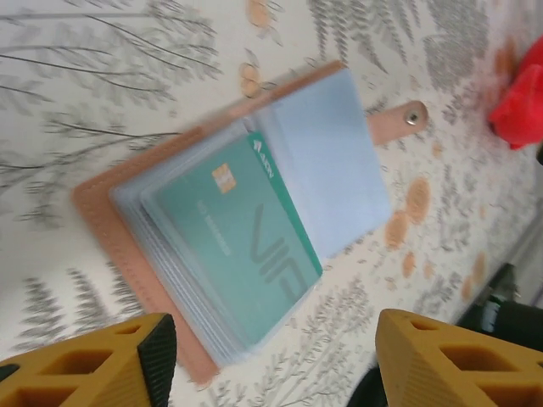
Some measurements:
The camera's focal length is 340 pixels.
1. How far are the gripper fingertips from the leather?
0.188 m.
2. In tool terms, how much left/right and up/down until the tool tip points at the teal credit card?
0.020 m left, 0.005 m up.
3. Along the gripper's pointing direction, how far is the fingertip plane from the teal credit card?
0.059 m.
